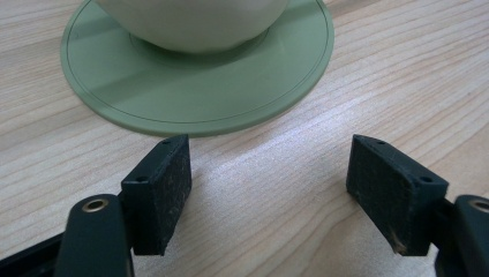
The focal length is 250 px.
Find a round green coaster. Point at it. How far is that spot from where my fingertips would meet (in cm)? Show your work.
Where the fingertips would meet: pixel (266, 155), depth ≈ 11.4 cm
Round green coaster: pixel (165, 92), depth ≈ 12.6 cm
Ahead = object depth − fingertip depth = 12.6 − 11.4 = 1.2 cm
Right of the fingertips ≈ -4.9 cm
Down from the fingertips ≈ -3.0 cm
Total distance = √(ahead² + right² + down²) = √(1.2² + (-4.9)² + (-3.0)²) = 5.9 cm
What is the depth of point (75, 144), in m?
0.116
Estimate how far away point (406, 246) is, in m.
0.065
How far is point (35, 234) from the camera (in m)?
0.096
